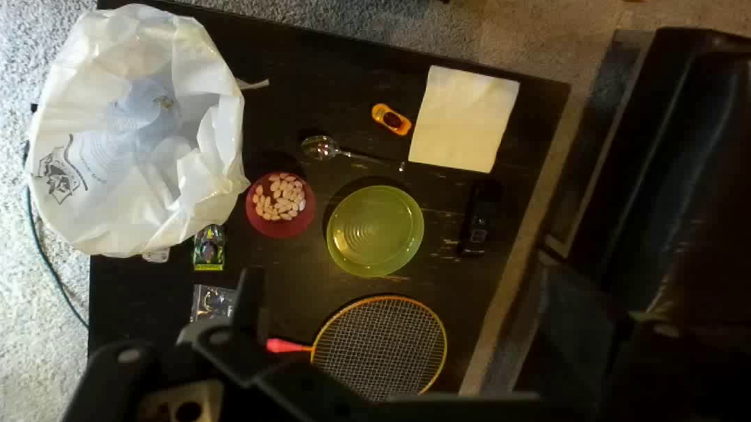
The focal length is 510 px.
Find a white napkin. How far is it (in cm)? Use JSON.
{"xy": [468, 101], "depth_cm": 87.8}
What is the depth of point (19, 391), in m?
1.429
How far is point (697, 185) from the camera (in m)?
1.017
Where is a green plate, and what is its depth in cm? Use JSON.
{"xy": [376, 223], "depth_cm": 94.6}
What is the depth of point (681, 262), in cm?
104.6
